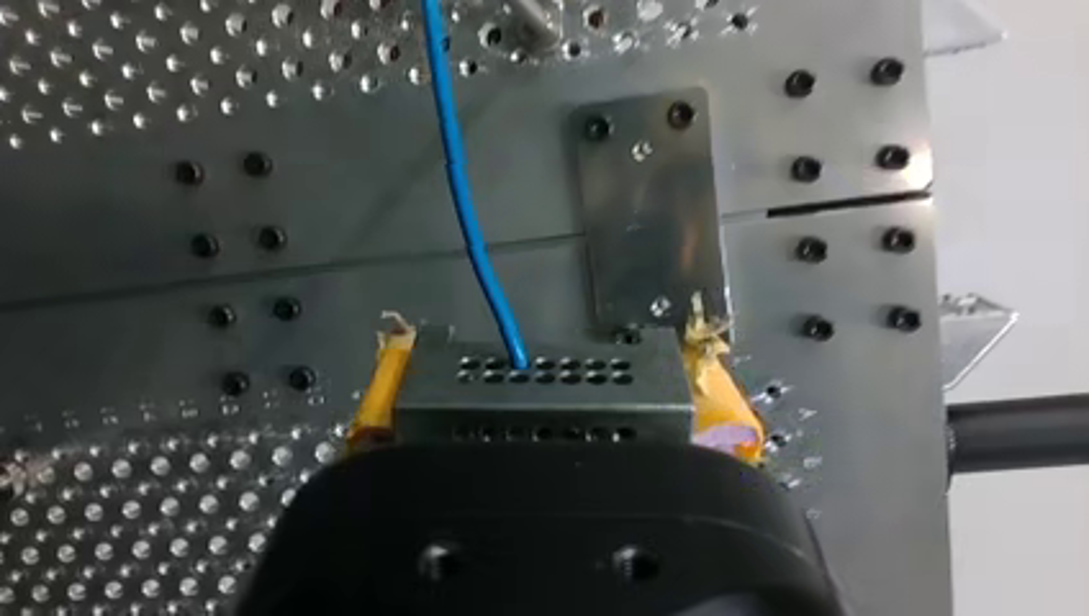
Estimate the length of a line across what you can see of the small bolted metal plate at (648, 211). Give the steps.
Real span ≈ 5.2 cm
Edges: (579, 219), (714, 203)
Apparent span = sqrt((714 - 579)^2 + (219 - 203)^2) = 136 px
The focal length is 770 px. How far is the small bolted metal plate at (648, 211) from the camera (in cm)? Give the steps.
Distance = focal length * real span / apparent span = 770 * 5.2 / 136 = 29.4 cm
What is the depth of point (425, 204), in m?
0.312
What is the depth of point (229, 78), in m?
0.313
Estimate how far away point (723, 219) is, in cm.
29.6
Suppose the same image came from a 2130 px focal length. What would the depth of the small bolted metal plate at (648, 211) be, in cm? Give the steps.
Distance = focal length * real span / apparent span = 2130 * 5.2 / 136 = 81.4 cm
